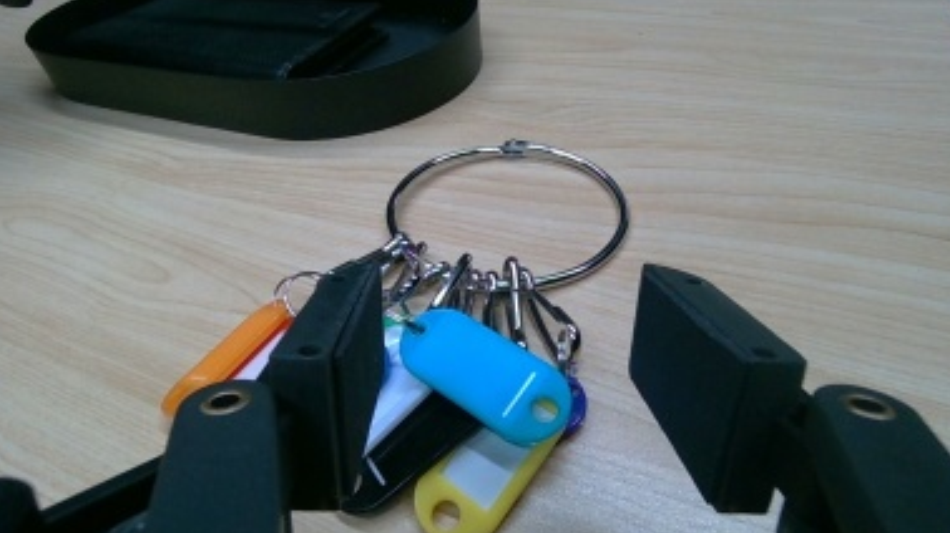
Estimate the blue tag at pixel 493,378's real width, not how big it looks in the image. (Unit: millimeters) Answer: The blue tag at pixel 493,378: about 20mm.
So how long's the blue tag at pixel 493,378 in millimeters? Answer: around 47mm
Distance of the blue tag at pixel 493,378 from the lens in millimeters? Answer: Roughly 133mm from the viewpoint.
